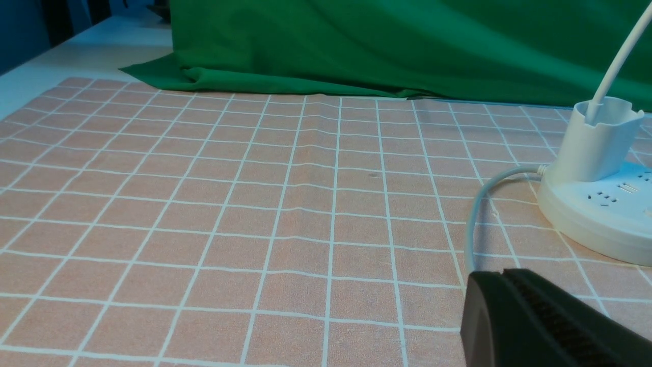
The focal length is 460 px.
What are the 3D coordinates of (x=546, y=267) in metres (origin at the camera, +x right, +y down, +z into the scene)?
(0.166, 0.059, 0.351)

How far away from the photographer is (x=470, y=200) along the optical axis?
0.42m

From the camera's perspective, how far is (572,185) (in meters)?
0.40

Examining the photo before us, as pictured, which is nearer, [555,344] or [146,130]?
[555,344]

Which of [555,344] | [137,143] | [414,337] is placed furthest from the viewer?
[137,143]

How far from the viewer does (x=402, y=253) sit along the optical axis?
35.6 centimetres

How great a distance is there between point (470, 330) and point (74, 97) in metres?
0.60

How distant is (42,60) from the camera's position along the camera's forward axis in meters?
0.69

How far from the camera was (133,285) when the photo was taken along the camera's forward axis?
31.6 cm

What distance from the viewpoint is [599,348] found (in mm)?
82

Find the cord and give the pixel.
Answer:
[473,214]

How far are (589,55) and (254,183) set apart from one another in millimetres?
477

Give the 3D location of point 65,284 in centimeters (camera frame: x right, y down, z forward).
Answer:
(-17.8, 6.5, 31.3)

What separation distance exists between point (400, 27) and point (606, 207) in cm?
34.5

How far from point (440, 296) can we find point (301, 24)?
0.43m

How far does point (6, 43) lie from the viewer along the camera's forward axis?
873mm

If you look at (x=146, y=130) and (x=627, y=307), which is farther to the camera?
(x=146, y=130)

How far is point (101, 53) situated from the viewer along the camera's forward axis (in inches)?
28.56
